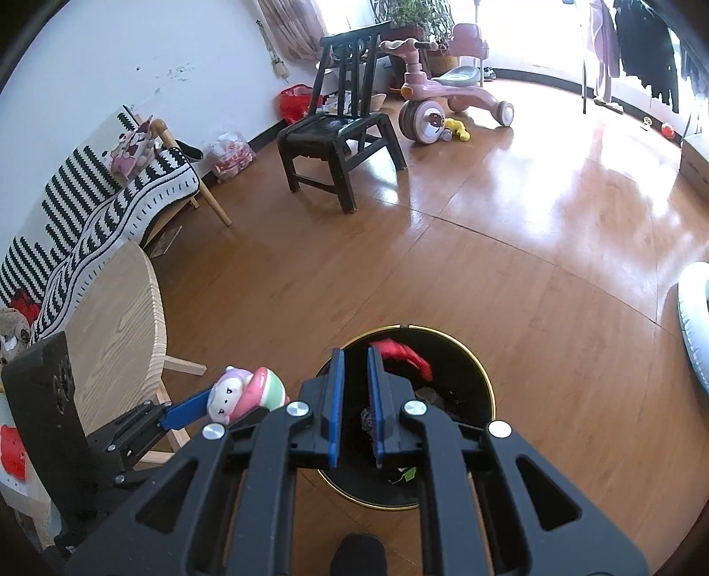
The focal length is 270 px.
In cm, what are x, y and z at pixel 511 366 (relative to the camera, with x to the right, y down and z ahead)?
(34.4, 17.0, 51.3)

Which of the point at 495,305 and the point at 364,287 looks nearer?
the point at 495,305

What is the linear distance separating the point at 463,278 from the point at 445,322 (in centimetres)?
13.9

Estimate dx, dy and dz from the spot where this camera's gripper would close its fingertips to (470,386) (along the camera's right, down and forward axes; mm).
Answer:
(160, 99, 212)

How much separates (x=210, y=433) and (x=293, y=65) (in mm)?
2472

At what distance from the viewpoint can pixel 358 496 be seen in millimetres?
257

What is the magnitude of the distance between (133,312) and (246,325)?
0.54m

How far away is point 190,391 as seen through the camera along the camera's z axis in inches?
28.08

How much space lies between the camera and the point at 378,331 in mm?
372

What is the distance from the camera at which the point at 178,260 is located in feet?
3.91

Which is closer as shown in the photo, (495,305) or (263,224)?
(495,305)

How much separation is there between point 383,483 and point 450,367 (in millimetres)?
211

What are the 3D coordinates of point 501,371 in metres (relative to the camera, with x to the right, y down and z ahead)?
(0.319, 0.179, 0.515)

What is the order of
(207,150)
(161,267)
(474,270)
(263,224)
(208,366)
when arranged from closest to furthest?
1. (474,270)
2. (208,366)
3. (263,224)
4. (161,267)
5. (207,150)

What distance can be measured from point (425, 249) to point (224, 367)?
701 millimetres

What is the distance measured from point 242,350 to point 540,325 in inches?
32.20

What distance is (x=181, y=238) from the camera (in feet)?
4.39

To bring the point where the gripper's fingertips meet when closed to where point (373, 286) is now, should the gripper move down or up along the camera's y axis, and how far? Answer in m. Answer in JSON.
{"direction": "up", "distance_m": 0.046}

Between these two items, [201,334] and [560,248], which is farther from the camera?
[201,334]

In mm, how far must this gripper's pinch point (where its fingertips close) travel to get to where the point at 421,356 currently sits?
289

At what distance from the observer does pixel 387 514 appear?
408mm

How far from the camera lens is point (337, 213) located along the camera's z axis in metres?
0.99

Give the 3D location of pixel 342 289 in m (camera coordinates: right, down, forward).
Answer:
(-0.038, -0.002, 0.771)

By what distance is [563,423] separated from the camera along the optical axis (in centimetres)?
39.6

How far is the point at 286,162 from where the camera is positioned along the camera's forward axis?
1074mm

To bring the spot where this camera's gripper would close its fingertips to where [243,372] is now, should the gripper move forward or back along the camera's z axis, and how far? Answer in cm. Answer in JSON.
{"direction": "forward", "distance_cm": 4.9}

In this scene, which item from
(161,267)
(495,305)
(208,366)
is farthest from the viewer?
(161,267)
